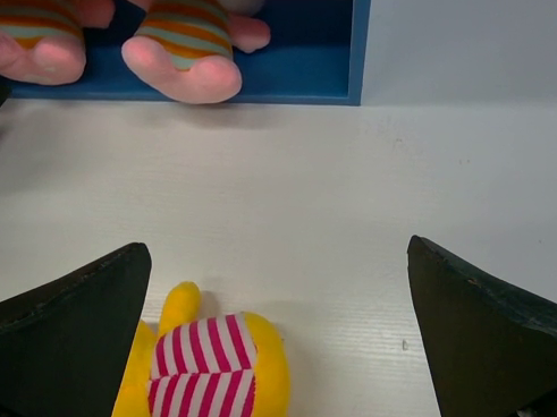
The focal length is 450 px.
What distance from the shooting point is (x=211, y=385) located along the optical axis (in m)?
0.261

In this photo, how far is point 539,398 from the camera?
68mm

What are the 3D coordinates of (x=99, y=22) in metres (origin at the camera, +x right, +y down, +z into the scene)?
(-0.178, -0.186, 0.441)

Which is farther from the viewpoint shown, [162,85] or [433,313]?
[162,85]

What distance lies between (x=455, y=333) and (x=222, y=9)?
0.366 m

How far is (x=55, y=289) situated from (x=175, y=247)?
0.922ft

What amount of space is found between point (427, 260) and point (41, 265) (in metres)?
0.358

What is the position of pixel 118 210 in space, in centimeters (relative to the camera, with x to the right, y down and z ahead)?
(-14.1, 0.1, 39.9)

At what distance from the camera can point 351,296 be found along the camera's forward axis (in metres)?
0.349

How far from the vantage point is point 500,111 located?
0.395 metres

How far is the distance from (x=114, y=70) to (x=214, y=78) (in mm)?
144

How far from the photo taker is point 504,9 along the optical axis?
0.436 m

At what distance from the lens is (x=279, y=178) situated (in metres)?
0.394

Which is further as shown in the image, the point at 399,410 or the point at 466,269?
the point at 399,410

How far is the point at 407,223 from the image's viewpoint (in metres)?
0.366

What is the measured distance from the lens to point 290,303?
0.353 meters

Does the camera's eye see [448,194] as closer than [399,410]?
No
